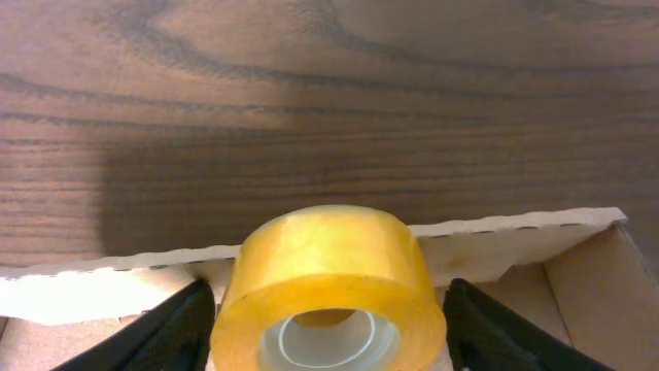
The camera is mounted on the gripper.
What distance is the surface at (36, 123) from the camera at?
a: 0.166m
b: 0.079m
c: 0.349m
d: 0.037m
a
What distance is the surface at (643, 141) from the camera at?
a: 0.041m
b: 0.147m
c: 0.096m
d: 0.063m
b
What distance is the surface at (193, 259) from the camera at?
a: 0.026m
b: 0.083m
c: 0.047m
b
